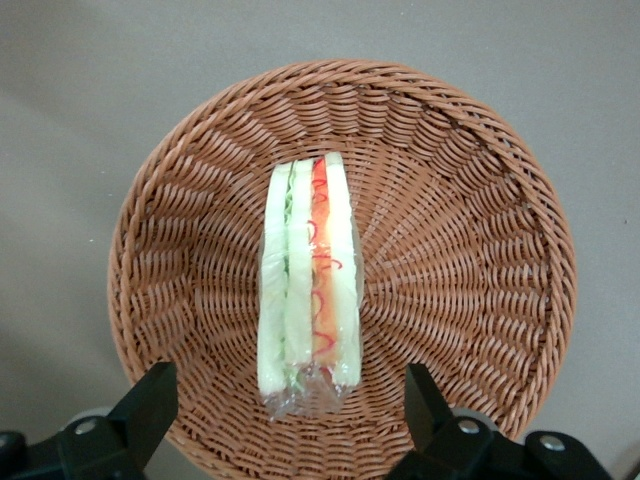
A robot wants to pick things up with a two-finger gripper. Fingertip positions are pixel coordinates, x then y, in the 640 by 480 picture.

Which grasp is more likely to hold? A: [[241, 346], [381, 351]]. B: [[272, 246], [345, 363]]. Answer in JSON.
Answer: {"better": "A", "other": "finger_hits_object"}

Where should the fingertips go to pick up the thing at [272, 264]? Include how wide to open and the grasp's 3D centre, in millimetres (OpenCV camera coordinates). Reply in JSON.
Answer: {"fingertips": [[239, 305], [379, 306]], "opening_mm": 72, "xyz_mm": [-7, 31, 198]}

